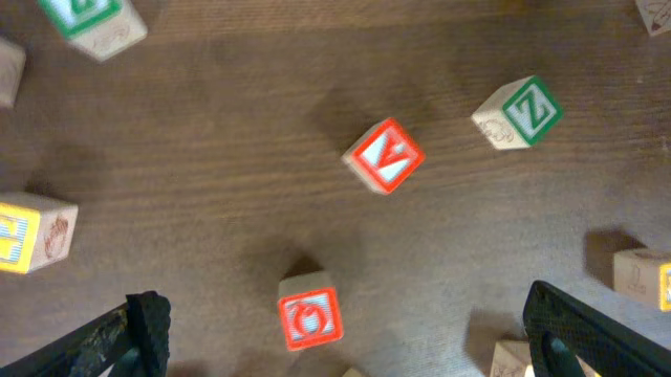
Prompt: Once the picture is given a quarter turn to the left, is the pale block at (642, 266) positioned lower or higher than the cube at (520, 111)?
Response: Higher

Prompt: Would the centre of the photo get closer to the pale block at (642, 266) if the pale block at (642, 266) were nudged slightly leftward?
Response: Yes

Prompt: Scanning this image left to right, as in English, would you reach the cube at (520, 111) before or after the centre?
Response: After

